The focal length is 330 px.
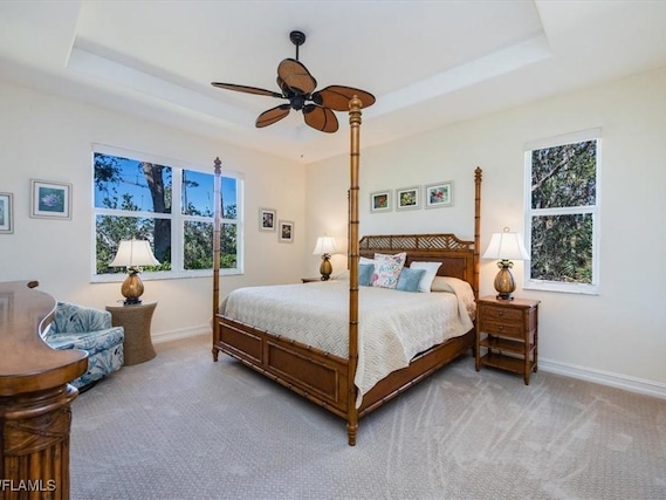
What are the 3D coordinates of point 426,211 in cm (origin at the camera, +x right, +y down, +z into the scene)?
(128, -52, 440)

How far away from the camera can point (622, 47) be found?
249 cm

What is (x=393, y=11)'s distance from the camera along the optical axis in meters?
2.52

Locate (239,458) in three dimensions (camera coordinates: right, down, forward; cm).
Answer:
(-57, 127, 204)

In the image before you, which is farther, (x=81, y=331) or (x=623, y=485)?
(x=81, y=331)

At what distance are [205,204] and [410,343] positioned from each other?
3.74 meters

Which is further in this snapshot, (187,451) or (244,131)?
(244,131)

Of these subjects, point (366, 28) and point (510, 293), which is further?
point (510, 293)

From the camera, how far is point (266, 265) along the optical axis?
5.61 m

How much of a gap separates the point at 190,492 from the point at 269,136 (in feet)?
13.9

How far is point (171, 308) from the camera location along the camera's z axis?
179 inches

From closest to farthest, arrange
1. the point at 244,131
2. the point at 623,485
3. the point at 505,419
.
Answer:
the point at 623,485 → the point at 505,419 → the point at 244,131

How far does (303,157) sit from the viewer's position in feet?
19.0

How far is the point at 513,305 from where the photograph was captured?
10.1 feet

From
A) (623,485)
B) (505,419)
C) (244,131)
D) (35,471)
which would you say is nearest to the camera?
(35,471)

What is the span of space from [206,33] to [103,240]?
272 cm

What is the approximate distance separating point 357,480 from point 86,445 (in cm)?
175

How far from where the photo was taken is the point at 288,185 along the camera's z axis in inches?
234

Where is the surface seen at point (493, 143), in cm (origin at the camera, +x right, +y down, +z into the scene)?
(188, -124, 374)

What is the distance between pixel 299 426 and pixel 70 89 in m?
3.97

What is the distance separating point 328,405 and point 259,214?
374 cm

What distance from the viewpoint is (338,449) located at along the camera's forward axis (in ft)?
6.92

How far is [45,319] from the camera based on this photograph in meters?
1.24
